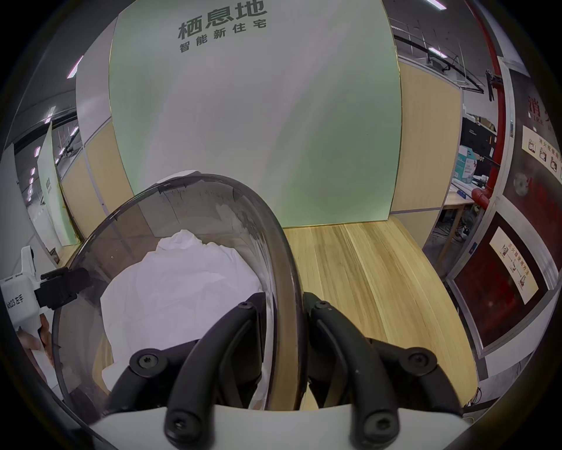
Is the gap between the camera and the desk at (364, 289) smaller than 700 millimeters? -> yes
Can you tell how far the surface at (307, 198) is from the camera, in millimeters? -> roughly 591 millimeters
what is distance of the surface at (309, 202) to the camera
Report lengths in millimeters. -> roughly 600 millimeters
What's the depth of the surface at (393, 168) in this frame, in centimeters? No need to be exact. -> roughly 50 centimeters
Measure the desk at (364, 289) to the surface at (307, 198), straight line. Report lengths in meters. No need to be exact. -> roughly 0.36 meters
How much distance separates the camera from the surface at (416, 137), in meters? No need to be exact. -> roughly 0.44 meters
